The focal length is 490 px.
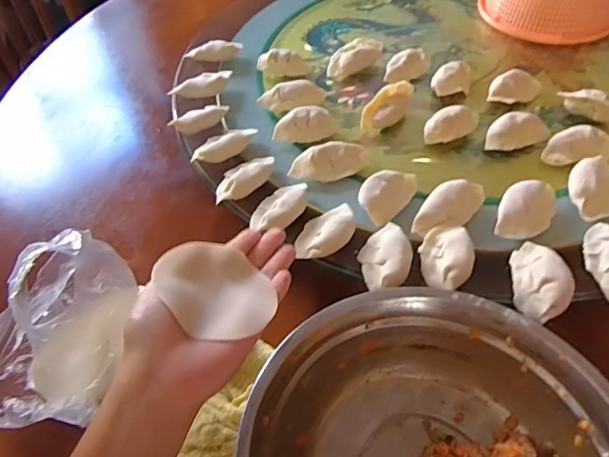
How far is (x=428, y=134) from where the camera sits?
0.506 m

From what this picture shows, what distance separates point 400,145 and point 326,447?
1.016ft

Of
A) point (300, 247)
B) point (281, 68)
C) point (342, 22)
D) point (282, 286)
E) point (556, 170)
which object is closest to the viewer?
point (282, 286)

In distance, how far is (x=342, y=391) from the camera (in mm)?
389

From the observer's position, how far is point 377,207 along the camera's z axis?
0.447 metres

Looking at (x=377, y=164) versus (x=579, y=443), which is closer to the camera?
(x=579, y=443)

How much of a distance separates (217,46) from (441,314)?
0.433 m

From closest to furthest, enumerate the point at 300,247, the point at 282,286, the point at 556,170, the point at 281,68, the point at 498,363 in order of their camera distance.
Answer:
the point at 282,286 → the point at 498,363 → the point at 300,247 → the point at 556,170 → the point at 281,68

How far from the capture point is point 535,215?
44.4cm

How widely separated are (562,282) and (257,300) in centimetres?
23.8

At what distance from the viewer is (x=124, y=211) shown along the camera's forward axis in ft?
1.721

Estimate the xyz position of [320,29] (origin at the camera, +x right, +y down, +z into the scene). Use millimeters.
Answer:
(21, -271, 669)

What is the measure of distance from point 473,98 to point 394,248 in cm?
25.8

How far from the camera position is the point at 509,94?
547mm

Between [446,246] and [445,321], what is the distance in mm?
65

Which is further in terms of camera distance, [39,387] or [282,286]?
[39,387]

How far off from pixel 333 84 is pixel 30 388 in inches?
17.91

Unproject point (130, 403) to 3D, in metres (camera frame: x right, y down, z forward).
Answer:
(-0.092, 0.093, 0.252)

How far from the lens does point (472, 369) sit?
391mm

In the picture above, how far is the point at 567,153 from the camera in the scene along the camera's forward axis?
1.606 feet

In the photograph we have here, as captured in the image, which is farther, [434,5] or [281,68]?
[434,5]

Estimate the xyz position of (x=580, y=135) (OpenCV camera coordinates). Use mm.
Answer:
(262, -89, 490)

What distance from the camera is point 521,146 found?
0.504 meters
